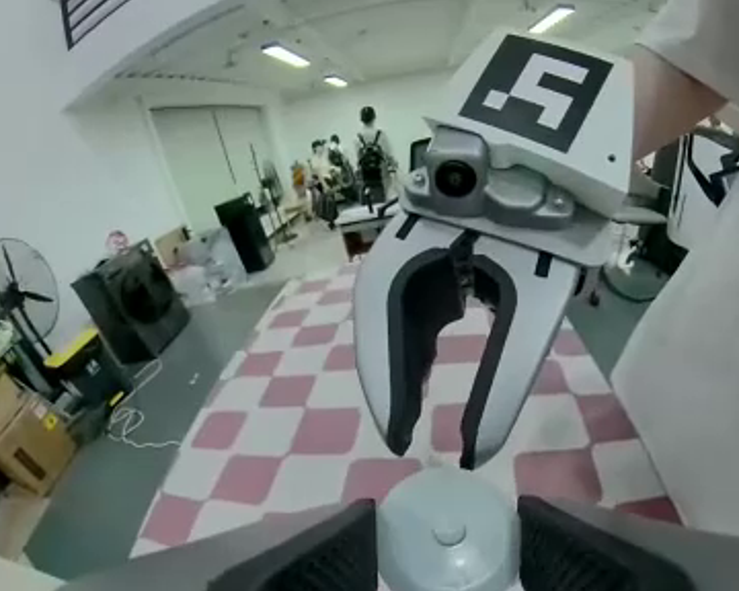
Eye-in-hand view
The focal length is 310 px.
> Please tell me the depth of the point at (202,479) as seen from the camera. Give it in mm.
343 mm.
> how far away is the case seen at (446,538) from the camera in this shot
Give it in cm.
7.3 cm.
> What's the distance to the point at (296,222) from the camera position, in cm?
631.0 cm.
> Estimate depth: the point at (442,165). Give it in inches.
4.9 in.
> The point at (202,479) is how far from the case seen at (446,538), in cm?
39.3 cm.
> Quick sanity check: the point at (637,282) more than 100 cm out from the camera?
Yes.
